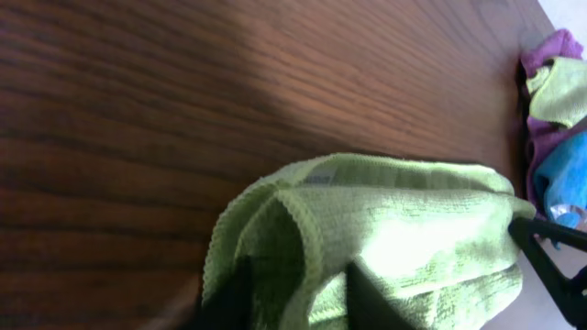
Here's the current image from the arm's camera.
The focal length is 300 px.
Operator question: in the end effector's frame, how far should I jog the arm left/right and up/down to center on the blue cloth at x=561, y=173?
28.4 cm to the right, 7.4 cm down.
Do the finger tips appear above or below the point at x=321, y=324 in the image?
Above.
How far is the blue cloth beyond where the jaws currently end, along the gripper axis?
Approx. 20.9 cm.
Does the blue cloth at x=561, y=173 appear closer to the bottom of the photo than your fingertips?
No.
